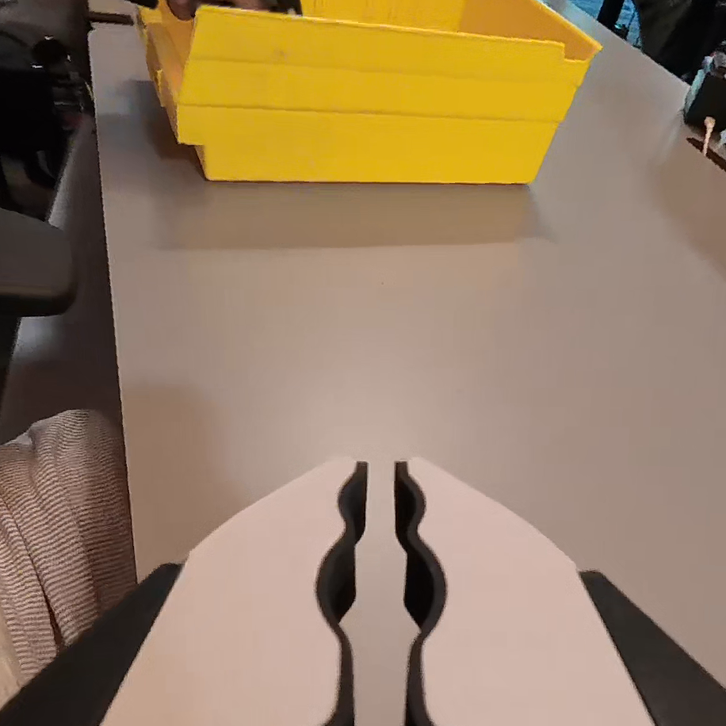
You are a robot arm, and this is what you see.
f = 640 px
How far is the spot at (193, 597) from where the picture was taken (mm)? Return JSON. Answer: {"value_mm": 86}
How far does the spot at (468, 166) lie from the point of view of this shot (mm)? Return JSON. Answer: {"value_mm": 537}
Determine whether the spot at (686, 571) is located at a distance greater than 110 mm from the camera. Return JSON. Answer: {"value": true}
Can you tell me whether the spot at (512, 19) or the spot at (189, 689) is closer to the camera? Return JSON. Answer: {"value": "spot at (189, 689)"}
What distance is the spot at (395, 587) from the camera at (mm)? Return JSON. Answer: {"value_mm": 247}
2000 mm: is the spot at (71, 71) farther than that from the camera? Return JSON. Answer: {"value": false}
